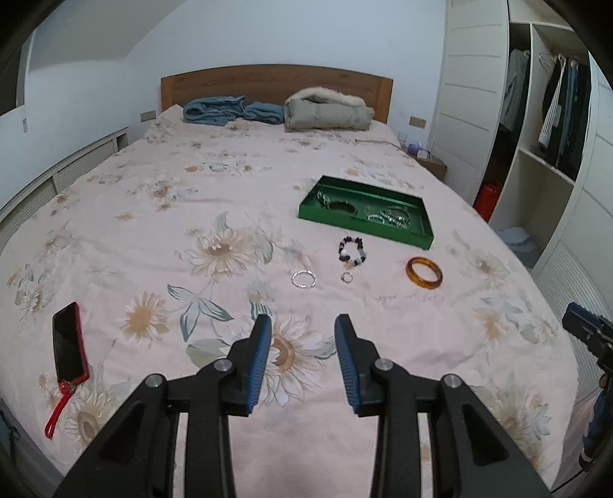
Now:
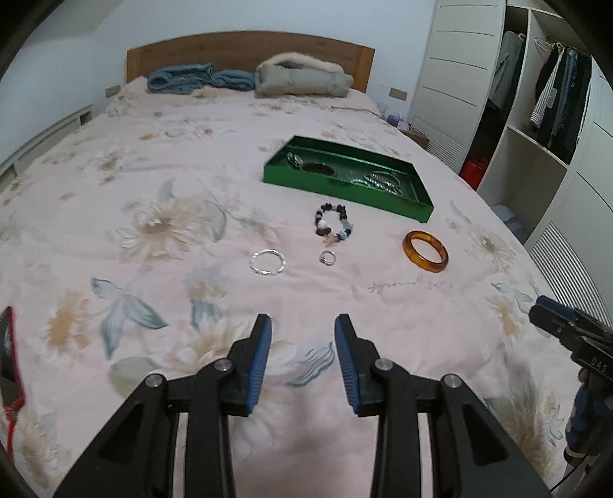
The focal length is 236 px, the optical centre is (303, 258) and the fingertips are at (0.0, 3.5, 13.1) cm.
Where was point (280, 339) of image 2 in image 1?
[312, 329]
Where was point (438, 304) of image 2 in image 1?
[429, 313]
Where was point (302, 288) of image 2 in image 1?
[328, 297]
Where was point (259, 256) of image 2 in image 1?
[298, 275]
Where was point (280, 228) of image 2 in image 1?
[312, 255]
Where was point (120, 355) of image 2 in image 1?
[195, 338]
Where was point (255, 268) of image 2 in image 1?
[295, 283]
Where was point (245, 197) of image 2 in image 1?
[286, 231]
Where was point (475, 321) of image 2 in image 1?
[460, 326]
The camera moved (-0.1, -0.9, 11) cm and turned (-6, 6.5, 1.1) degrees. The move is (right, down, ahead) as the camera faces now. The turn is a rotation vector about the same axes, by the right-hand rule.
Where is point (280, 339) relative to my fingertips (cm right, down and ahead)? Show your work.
In image 1: (312, 329)
Lens distortion: small
Corrected for the turn = (312, 329) rotated by (6, -6.5, -1.1) degrees = (286, 303)
Shift in y = 303 - 339 = -36 px
Pixels from centre = 303 - 258 = 45 px
Depth = (focal length * move down - pixels from centre * move ahead) / shift = (236 * (-0.9) - 45 * 11) / (-36) = (-212.4 - 495) / (-36) = -707.4 / (-36) = 19.6 cm
Right of the camera ≈ -2.0 cm
Down from the camera ≈ 7.1 cm
From the fingertips = (right, down, depth) - fingertips = (-2.0, 7.1, 19.6) - (0.0, 3.5, 13.1) = (-2.0, 3.6, 6.5) cm
Between the fingers? no
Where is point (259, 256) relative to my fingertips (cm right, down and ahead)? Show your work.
In image 1: (298, 275)
Lens distortion: small
Corrected for the turn = (298, 275) rotated by (6, -6.5, -1.1) degrees = (271, 251)
Shift in x = 271 - 259 = 12 px
Pixels from centre = 271 - 303 = -32 px
Depth = (focal length * move right - pixels from centre * move ahead) / shift = (236 * (-0.1) - (-32) * 11) / 12 = (-23.6 - (-352)) / 12 = 328.4 / 12 = 27.4 cm
Right of the camera = (x - centre x) * depth / focal length = (259 - 303) * 27.4 / 236 = -5.1 cm
Down from the camera = (y - centre y) * depth / focal length = (256 - 258) * 27.4 / 236 = -0.2 cm
From the fingertips = (right, down, depth) - fingertips = (-5.1, -0.2, 27.4) - (0.0, 3.5, 13.1) = (-5.1, -3.7, 14.3) cm
Between the fingers? no
